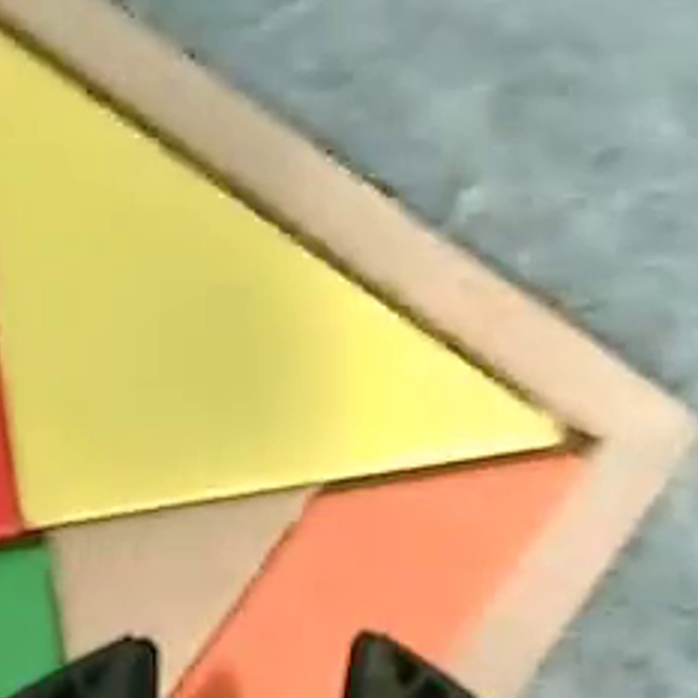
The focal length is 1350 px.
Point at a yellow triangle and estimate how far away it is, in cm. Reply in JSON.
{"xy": [190, 357], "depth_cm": 17.5}
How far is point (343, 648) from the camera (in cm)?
17.1
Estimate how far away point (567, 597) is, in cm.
17.3
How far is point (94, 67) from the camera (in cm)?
18.1
